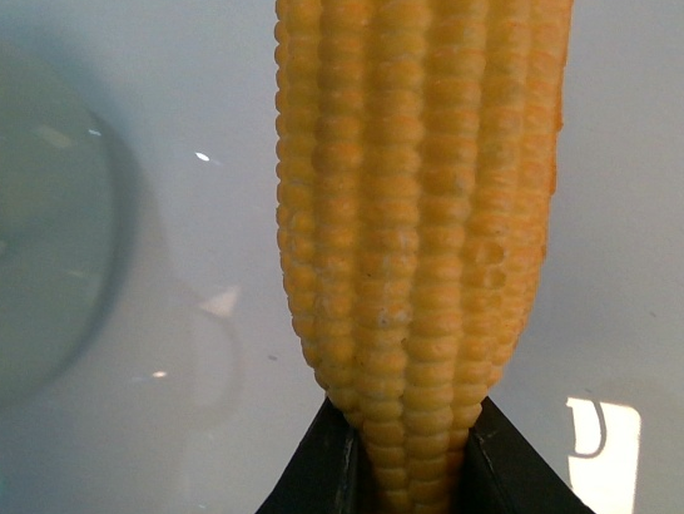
the corn at 420,217 ↔ the spot at 509,196 distance (inches):
0.5
depth reading for the corn at 420,217 (inches):
2.6
depth of the spot at 421,340 (inches):
2.7
range to the spot at 301,60 (inches):
2.7
